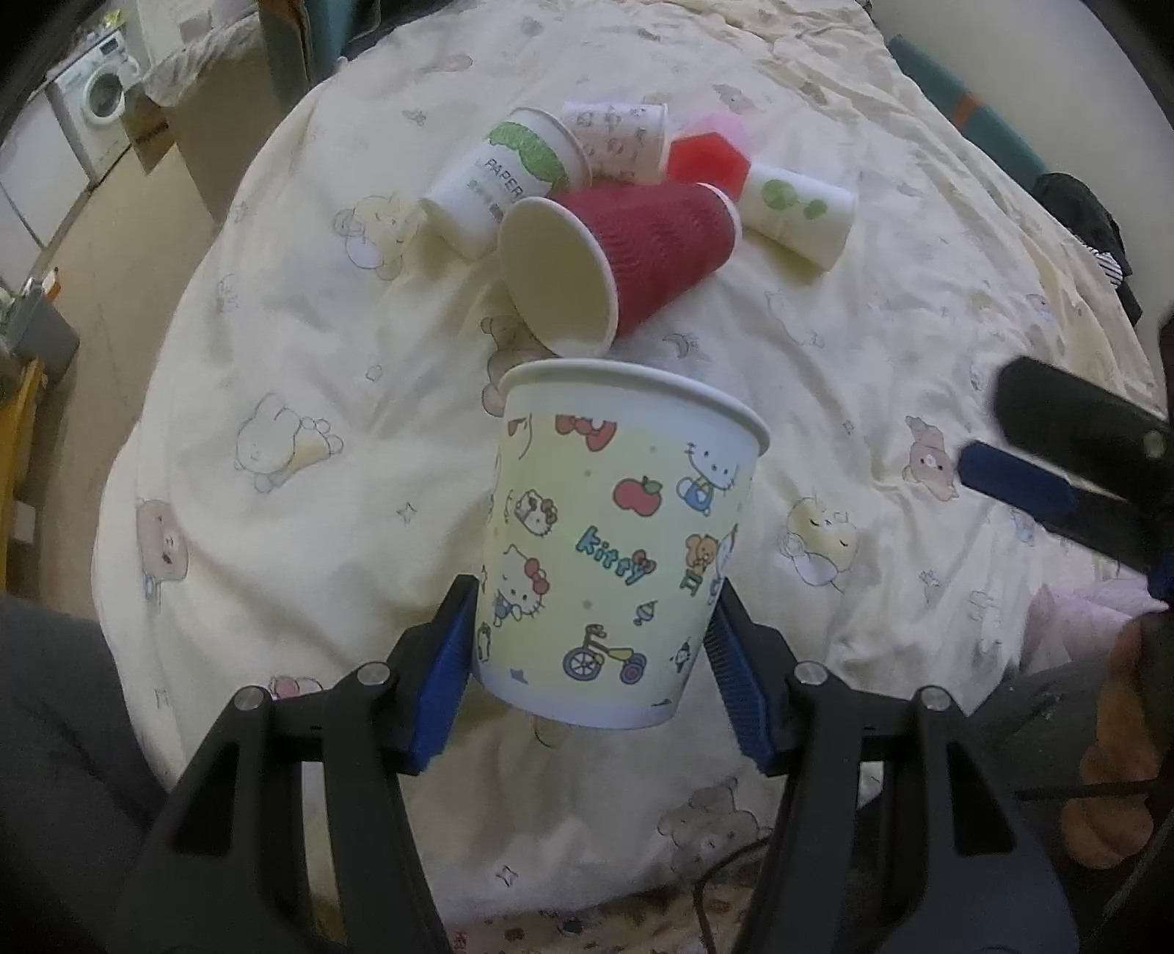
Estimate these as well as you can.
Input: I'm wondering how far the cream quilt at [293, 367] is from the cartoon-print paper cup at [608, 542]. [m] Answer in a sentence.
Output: As the crow flies, the cartoon-print paper cup at [608, 542] to the cream quilt at [293, 367] is 0.193m.
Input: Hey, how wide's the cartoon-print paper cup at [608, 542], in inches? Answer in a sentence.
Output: Side to side, the width of the cartoon-print paper cup at [608, 542] is about 2.2in.
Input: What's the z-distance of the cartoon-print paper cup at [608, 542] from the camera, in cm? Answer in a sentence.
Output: Along the camera's viewing axis, the cartoon-print paper cup at [608, 542] is 8.4cm out.
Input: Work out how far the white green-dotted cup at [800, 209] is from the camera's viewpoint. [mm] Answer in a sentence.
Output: In this image, the depth of the white green-dotted cup at [800, 209] is roughly 253mm.
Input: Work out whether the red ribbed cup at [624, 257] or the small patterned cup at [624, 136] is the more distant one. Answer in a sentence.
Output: Depth comparison of the red ribbed cup at [624, 257] and the small patterned cup at [624, 136]: the farther is the small patterned cup.
